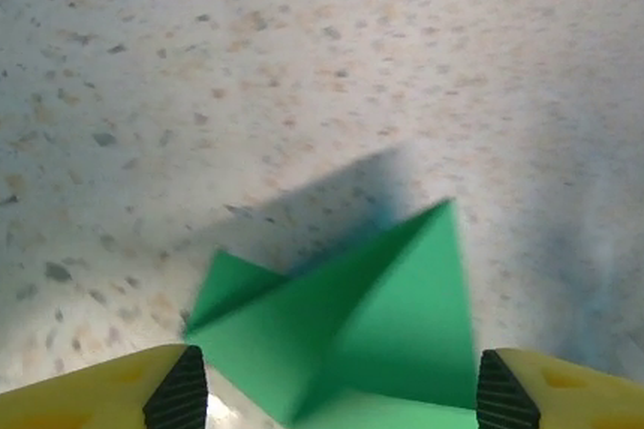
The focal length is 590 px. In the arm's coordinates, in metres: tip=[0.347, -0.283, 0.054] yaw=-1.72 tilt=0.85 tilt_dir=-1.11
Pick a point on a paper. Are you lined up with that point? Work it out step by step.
Paper: at (364, 326)
Spot straight below the gripper: (199, 313)
Error right in the image ~ 0.026 m
Error up in the image ~ -0.002 m
Image right, in the arm's axes = (cos(yaw), sin(yaw)) = (cos(-1.72), sin(-1.72)) = (-0.149, -0.989)
Image up, in the arm's axes = (-sin(yaw), cos(yaw)) = (0.989, -0.149)
Move = error right * image right + error up * image up = 0.026 * (-0.149, -0.989) + (-0.002) * (0.989, -0.149) = (-0.006, -0.025) m
Goal = tip + move = (0.347, -0.283) + (-0.006, -0.025) = (0.341, -0.308) m
Length of the move = sqrt((-0.006)**2 + (-0.025)**2) = 0.026 m
Lined up (within 0.02 m)? 0.026 >= 0.02, so no
